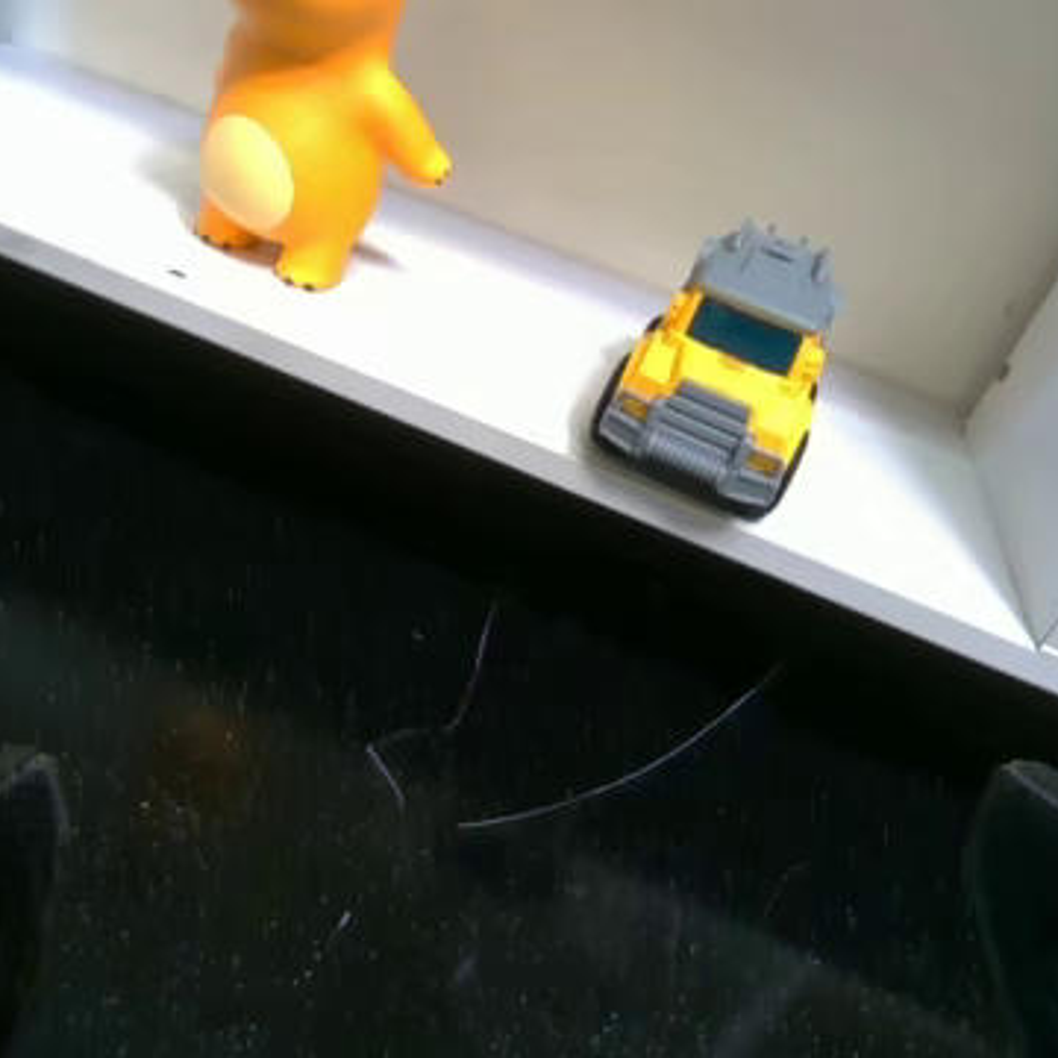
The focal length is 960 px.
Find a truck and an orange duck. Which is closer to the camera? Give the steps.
Truck: at (724, 374), depth ≈ 27.8 cm
Orange duck: at (301, 133), depth ≈ 31.6 cm
Depths: 27.8 < 31.6
Closer: truck
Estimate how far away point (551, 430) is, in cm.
31.6
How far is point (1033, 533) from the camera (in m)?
0.329
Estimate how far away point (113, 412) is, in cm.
42.5
